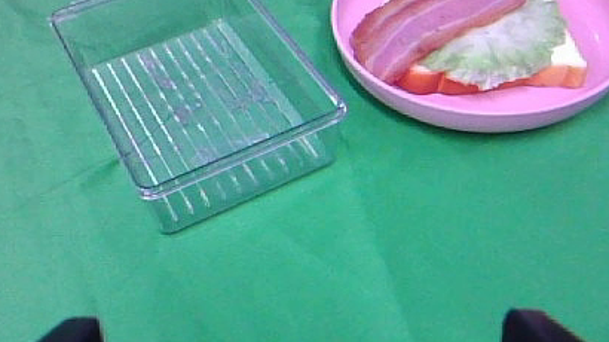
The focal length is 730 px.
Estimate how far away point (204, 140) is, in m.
0.49
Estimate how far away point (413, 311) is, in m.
0.40
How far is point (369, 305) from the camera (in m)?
0.40
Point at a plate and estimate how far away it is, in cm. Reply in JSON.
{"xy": [600, 12], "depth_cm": 53.3}
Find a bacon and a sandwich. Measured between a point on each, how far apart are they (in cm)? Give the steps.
Bacon: at (428, 15), depth ≈ 51.1 cm
Sandwich: at (477, 30), depth ≈ 50.7 cm
Offset in the image plane ≈ 3.5 cm
Depth offset = 51.1 − 50.7 = 0.4 cm
Total distance = √(offset in the image plane² + depth offset²) = √(3.5² + 0.4²) = 3.5 cm
